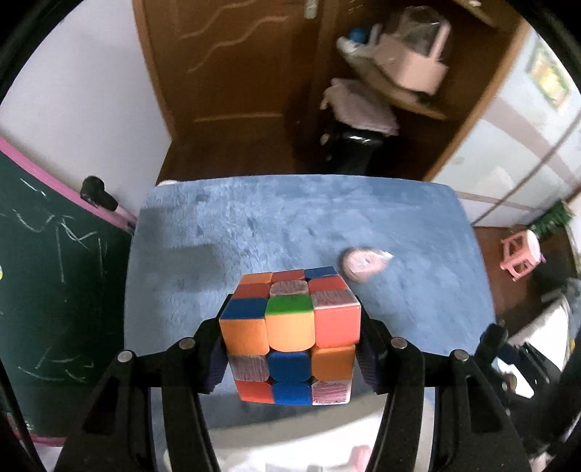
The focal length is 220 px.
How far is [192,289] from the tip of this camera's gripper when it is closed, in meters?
0.214

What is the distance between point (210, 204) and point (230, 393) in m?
0.287

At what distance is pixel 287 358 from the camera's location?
0.079 m

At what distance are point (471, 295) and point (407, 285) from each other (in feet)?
0.540

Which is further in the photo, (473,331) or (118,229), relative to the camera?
(118,229)

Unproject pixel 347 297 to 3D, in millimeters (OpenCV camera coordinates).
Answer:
(22, 22, 84)

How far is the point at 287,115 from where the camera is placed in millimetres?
1146

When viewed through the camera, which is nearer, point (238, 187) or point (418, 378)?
point (418, 378)

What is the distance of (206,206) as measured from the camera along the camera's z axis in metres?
0.342

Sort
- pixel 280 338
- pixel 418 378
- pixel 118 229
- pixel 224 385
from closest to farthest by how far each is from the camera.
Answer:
pixel 418 378 < pixel 280 338 < pixel 224 385 < pixel 118 229

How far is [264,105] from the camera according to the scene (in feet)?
3.517

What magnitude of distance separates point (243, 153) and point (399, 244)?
1.166m

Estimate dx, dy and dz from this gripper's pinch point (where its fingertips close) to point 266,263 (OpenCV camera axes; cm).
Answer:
(-3.5, -0.6, 18.4)

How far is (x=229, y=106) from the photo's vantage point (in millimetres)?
1047

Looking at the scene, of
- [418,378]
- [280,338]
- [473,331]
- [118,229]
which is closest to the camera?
[418,378]

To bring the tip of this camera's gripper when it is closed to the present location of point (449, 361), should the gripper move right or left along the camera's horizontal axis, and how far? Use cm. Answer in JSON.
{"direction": "right", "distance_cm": 6.0}

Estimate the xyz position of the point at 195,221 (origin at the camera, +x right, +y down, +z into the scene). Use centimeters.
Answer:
(-15.2, -3.3, 33.0)

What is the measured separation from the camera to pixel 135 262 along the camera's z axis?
29.4 centimetres

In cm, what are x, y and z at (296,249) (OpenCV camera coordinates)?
(0.8, 1.1, 32.6)

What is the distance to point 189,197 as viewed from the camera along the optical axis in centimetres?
34.7

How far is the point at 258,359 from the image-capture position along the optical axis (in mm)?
80

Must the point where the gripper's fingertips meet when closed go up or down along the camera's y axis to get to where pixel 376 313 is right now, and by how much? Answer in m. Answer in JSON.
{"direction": "down", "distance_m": 0.069}

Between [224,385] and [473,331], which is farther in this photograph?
[473,331]

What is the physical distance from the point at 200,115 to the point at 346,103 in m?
0.821

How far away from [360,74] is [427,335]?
739mm

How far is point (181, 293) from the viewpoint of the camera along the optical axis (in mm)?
285

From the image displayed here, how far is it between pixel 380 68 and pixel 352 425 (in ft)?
3.302
